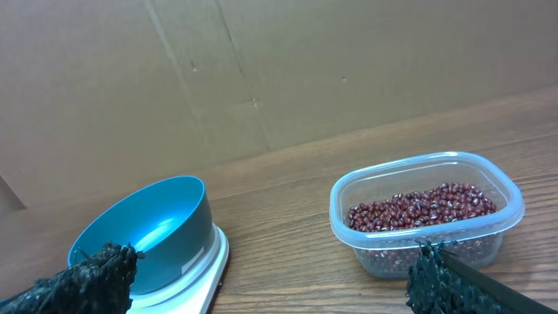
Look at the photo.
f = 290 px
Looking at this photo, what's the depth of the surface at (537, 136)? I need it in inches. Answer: I'd estimate 15.7 inches.
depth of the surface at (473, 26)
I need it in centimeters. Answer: Approximately 48.9 centimeters.
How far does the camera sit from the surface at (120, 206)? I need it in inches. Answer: The surface at (120, 206) sits about 15.7 inches away.
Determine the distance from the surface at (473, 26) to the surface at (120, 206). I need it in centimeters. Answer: Close to 63.3 centimeters.
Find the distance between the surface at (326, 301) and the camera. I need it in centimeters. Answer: The camera is 28.1 centimeters from the surface at (326, 301).
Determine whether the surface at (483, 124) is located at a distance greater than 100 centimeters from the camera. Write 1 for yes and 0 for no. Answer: 0
